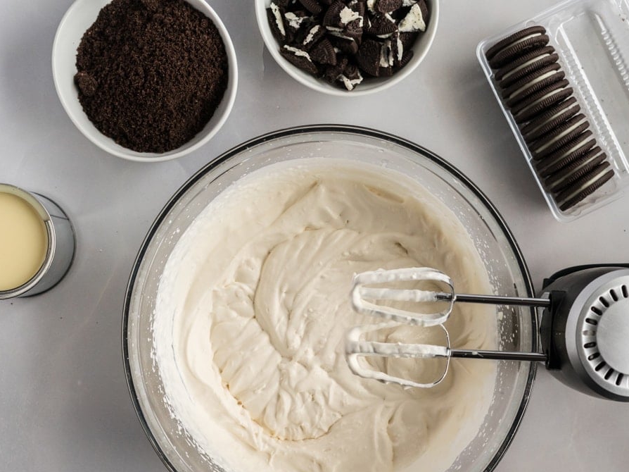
Operator: Tell me the distance from the camera to the bowl rim located at column 138, row 266. Give it in millimeters.
Robot: 486 millimetres
Operator: Tell me the distance from the camera to the white cream filling located at column 297, row 329. Give it in millimeters.
Robot: 520 millimetres
Operator: Tell me the distance from the camera to the stacked cookie row located at column 549, row 117. Give it in millimeters.
Robot: 506 millimetres
Operator: Tell me the distance from the camera to the chocolate sandwich cookie located at column 516, row 46. Give it in millimeters.
Robot: 505 millimetres
